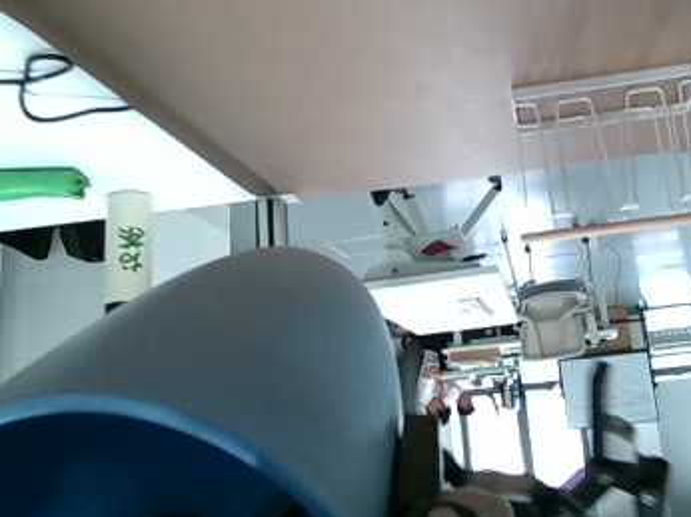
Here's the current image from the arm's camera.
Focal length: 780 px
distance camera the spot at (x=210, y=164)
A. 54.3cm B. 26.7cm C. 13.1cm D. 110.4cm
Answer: D.
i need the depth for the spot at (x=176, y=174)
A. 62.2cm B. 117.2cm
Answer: B.
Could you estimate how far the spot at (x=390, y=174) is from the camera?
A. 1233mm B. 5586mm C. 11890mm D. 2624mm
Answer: A.
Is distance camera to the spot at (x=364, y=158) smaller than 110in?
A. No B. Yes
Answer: B.
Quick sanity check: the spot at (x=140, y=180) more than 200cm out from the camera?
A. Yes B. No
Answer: B.
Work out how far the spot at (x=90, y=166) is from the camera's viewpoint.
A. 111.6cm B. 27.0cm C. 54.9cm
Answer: A.
